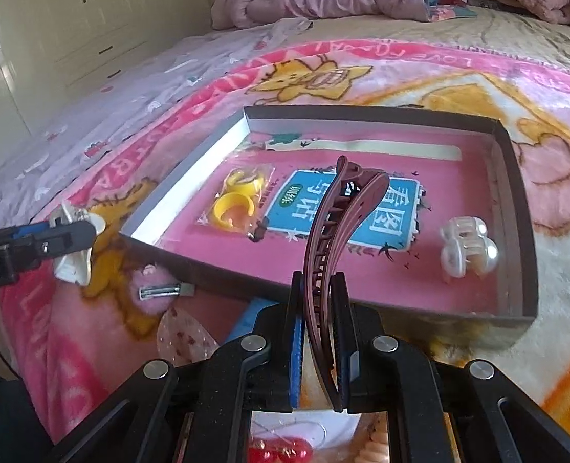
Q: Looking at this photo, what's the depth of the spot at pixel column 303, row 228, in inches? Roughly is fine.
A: 10
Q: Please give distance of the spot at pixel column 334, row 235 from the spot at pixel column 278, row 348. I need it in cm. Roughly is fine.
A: 5
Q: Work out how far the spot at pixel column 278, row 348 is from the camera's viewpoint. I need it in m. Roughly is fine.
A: 0.09
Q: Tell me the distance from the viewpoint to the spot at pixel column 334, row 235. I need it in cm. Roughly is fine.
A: 12
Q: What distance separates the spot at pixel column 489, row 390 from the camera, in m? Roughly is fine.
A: 0.06
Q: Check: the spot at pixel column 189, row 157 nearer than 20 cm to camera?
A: Nope
